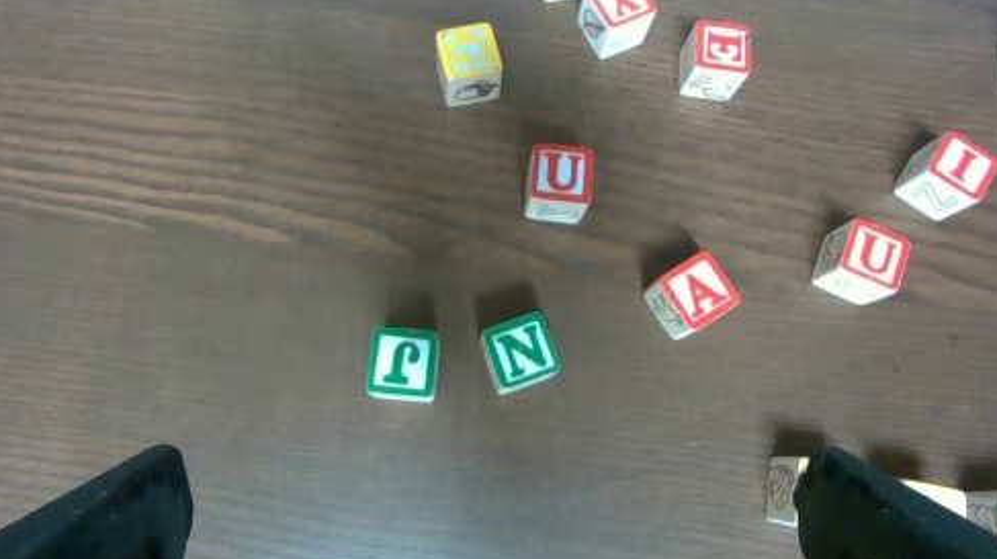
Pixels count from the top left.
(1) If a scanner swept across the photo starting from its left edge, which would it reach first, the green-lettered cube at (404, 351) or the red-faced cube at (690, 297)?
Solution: The green-lettered cube.
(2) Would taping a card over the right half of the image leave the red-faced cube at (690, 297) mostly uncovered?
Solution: No.
